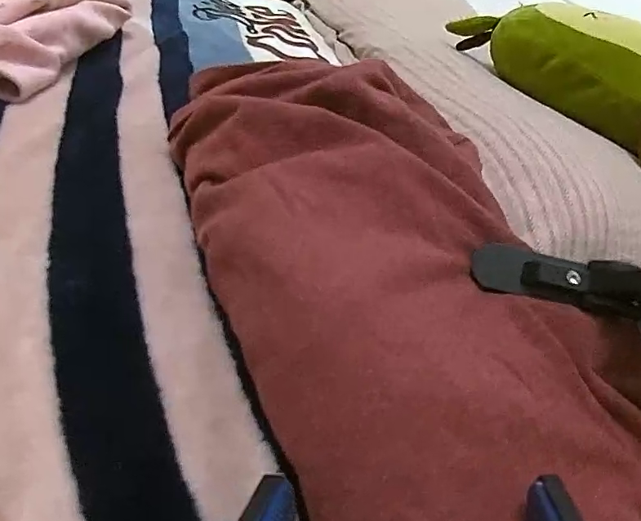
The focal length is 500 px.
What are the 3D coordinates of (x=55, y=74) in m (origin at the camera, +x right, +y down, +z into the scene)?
(-0.161, -0.116, 0.255)

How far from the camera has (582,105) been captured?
1.485 feet

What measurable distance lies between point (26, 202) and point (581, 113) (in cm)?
49.3

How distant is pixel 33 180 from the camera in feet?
0.606

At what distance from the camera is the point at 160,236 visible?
0.193 m

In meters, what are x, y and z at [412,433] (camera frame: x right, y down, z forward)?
(0.022, 0.043, 0.117)

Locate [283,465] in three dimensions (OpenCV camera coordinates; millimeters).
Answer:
(-12, 58, 136)

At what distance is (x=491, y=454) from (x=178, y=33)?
1.428 ft

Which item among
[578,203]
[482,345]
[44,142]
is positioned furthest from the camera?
[578,203]

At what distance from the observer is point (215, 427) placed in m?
0.137

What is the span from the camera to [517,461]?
113 millimetres

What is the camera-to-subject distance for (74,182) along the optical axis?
0.195 metres

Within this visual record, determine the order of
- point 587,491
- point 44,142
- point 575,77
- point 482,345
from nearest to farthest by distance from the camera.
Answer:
point 587,491 < point 482,345 < point 44,142 < point 575,77

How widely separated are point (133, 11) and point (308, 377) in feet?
1.456

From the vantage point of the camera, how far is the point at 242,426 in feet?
0.464

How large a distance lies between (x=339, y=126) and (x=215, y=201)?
0.055 meters

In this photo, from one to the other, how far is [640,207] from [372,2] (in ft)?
1.467

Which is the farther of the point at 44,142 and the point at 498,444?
the point at 44,142

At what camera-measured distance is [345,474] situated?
0.117 meters

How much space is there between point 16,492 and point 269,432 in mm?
78

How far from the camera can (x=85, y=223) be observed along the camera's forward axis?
18.0 cm

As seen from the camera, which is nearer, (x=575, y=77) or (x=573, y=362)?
(x=573, y=362)
